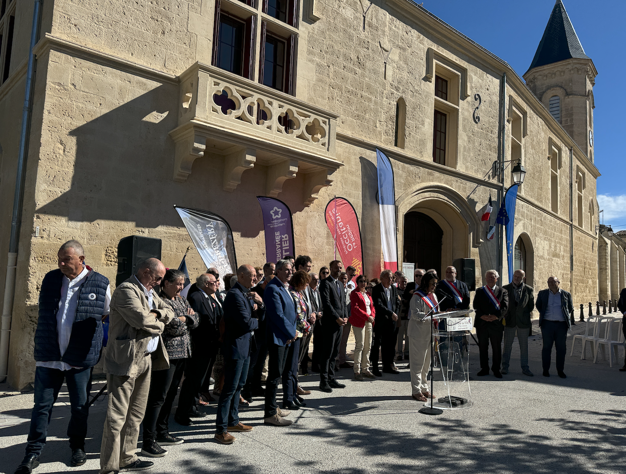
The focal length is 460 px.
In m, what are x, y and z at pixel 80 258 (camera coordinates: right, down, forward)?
(-1.98, 0.18, 3.93)

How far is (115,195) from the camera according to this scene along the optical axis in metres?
7.59

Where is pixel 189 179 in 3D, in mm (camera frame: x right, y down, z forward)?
(-2276, -1050, 8453)

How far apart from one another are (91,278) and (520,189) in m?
17.5

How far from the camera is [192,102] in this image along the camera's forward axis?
25.8ft

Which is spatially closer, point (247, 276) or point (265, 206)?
point (247, 276)

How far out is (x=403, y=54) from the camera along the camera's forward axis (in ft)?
42.0

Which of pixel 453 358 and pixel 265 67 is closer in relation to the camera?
pixel 453 358

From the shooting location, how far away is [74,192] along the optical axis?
23.6 feet

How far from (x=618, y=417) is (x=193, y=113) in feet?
24.5

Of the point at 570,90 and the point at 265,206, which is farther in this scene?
the point at 570,90

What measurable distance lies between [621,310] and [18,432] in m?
10.0

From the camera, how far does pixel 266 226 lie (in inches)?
346

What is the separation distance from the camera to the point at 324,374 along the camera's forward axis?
255 inches

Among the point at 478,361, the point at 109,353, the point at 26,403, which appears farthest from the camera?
the point at 478,361

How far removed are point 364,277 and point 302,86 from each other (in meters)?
4.93

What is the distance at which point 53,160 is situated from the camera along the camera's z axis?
23.0ft

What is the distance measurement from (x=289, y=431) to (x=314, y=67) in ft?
27.2

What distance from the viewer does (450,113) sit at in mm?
14781

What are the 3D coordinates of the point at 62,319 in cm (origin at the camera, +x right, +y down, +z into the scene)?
(-206, 68, 380)

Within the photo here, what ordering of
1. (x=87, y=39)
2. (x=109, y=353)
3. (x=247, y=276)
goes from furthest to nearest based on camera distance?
(x=87, y=39)
(x=247, y=276)
(x=109, y=353)

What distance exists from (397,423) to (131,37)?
7485 mm

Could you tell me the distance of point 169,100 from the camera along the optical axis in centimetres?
830
